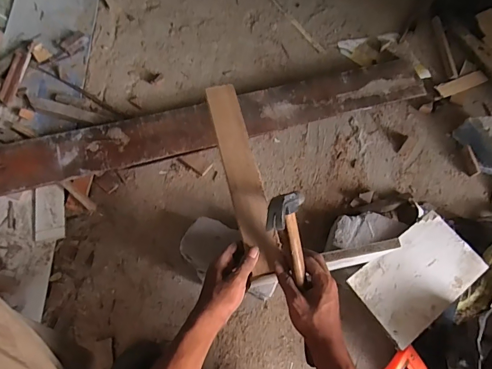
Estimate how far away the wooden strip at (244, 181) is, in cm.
58.7
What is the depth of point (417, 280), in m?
0.689
